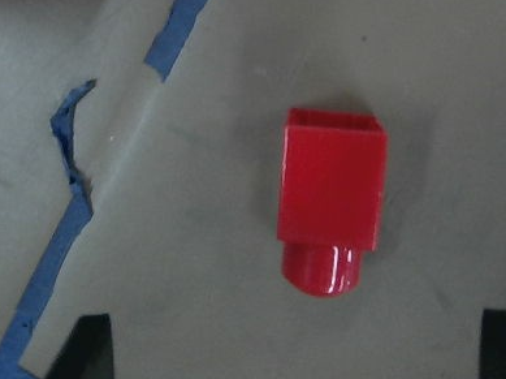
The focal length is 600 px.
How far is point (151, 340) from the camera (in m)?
0.231
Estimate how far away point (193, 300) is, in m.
0.227
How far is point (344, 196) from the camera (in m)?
0.183
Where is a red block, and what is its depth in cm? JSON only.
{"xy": [333, 150], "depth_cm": 18.1}
